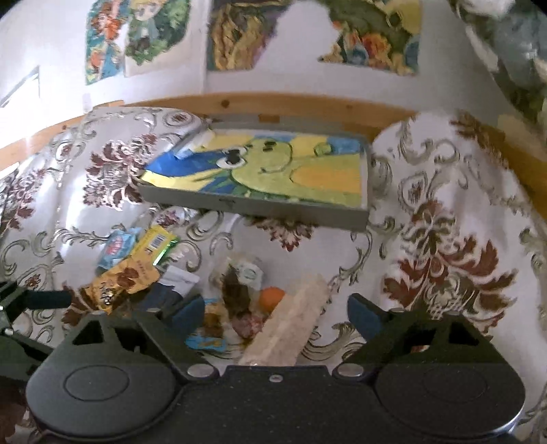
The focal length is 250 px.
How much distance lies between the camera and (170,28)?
19.73 inches

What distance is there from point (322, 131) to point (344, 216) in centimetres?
26.6

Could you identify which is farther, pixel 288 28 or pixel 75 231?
pixel 288 28

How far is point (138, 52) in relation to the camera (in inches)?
21.71

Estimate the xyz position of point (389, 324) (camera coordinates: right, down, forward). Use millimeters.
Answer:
(39, 31, 79)

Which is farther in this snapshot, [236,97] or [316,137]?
[236,97]

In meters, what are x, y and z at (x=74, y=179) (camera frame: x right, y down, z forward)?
(-0.369, -0.103, 0.349)

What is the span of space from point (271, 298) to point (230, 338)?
2.41 inches

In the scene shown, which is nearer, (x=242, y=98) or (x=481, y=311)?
(x=481, y=311)

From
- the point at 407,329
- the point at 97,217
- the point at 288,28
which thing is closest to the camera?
the point at 407,329

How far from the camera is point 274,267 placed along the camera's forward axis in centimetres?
30.5

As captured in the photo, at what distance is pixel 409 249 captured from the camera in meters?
0.227

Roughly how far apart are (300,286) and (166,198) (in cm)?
25.0

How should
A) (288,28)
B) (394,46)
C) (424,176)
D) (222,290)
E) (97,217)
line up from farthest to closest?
(288,28)
(394,46)
(97,217)
(424,176)
(222,290)

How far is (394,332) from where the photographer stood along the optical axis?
7.2cm

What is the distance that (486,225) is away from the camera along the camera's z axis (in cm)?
20.9

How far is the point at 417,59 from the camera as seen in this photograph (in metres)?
0.427

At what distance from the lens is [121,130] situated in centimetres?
44.3

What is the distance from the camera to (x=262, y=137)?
513mm

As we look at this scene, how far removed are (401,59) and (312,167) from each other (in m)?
0.375

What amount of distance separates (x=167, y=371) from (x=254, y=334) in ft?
0.638

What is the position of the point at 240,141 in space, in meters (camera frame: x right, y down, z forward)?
(-0.076, -0.197, 0.511)

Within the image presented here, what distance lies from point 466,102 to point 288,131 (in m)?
0.466
